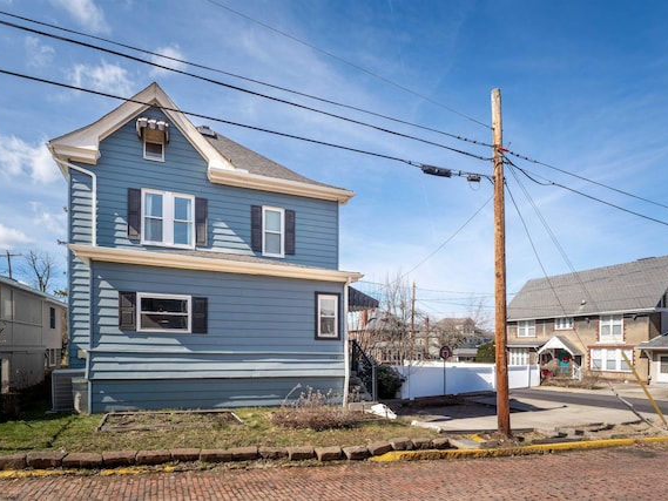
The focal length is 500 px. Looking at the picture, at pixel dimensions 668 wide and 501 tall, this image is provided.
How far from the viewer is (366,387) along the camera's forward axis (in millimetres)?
17277

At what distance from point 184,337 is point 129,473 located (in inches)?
229

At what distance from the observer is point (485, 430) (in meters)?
12.0

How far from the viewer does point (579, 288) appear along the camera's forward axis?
4110 centimetres

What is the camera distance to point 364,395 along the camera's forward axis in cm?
1534

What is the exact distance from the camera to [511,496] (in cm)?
723

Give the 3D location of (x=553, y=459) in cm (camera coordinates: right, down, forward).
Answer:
(440, 419, 997)

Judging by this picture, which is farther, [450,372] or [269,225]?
[450,372]

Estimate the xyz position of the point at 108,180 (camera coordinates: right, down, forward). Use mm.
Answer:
(-6087, -1901, 13672)

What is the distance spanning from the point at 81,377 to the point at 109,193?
4.85 metres

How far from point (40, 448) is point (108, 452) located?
1.31 metres

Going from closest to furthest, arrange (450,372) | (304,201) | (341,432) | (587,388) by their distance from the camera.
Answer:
1. (341,432)
2. (304,201)
3. (450,372)
4. (587,388)

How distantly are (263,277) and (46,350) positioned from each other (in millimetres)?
15470

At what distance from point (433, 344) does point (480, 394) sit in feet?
106

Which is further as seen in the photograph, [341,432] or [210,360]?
[210,360]

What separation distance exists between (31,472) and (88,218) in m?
7.36

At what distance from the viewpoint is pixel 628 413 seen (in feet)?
55.8

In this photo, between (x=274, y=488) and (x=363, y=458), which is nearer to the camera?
(x=274, y=488)

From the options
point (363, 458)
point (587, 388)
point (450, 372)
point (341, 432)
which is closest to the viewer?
point (363, 458)

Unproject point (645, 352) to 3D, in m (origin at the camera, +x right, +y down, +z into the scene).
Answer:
(21.04, 6.91, 33.49)

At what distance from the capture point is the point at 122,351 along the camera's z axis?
12789mm

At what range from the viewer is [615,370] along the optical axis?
115ft

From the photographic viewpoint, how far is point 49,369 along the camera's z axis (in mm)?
24608
